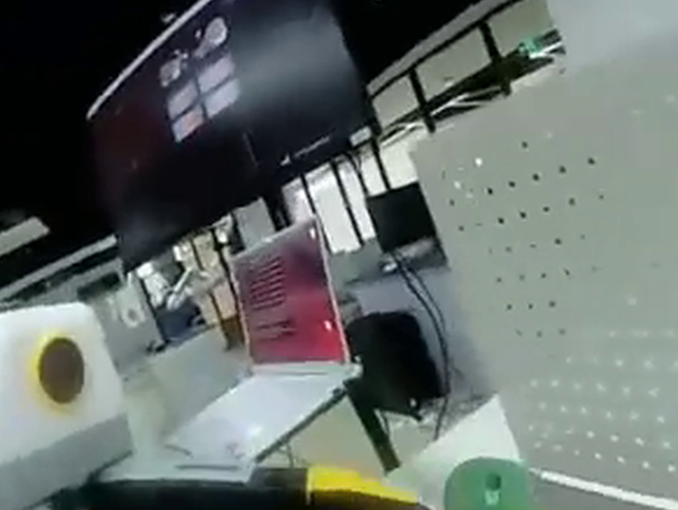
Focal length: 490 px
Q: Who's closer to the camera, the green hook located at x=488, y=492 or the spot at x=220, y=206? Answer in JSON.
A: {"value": "green hook located at x=488, y=492"}
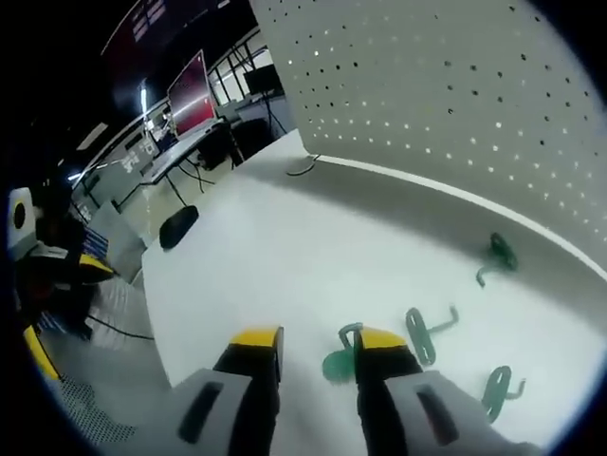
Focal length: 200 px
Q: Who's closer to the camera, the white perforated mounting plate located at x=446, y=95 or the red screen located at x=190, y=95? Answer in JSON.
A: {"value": "white perforated mounting plate"}
